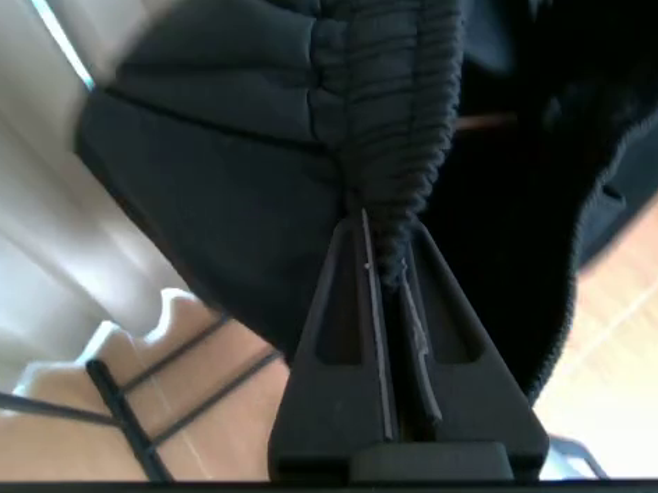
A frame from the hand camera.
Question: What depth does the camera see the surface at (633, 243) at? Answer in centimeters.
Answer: About 133.3 cm from the camera.

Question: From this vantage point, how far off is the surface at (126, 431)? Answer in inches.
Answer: The surface at (126, 431) sits about 44.3 in away.

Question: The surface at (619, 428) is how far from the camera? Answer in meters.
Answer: 1.108 m.

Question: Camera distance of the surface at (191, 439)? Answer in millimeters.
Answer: Roughly 1129 mm from the viewpoint.

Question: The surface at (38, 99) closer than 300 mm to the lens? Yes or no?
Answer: No.

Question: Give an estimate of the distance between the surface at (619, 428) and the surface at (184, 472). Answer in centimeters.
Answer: Looks like 108.5 cm.

